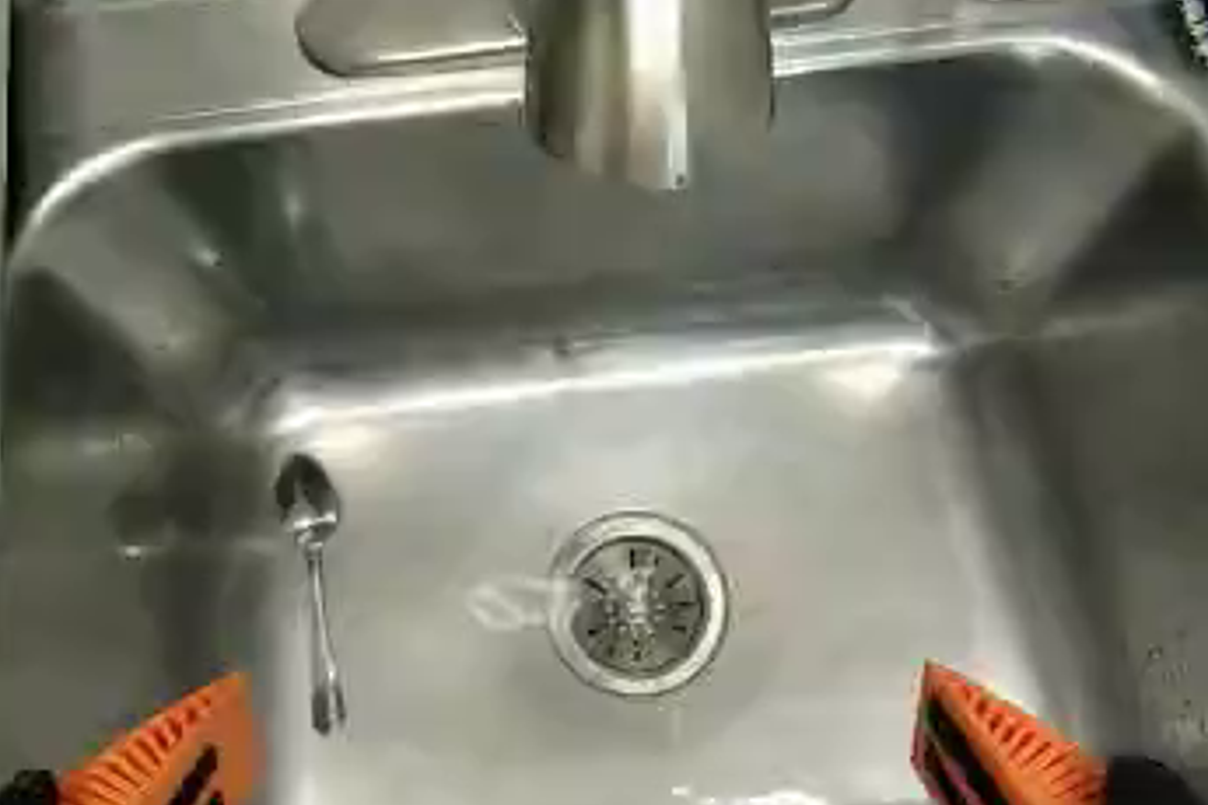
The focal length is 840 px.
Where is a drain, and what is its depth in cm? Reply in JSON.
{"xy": [635, 621], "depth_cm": 52.7}
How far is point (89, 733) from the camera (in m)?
0.36
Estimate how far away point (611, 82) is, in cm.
15.5
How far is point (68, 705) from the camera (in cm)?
34.8
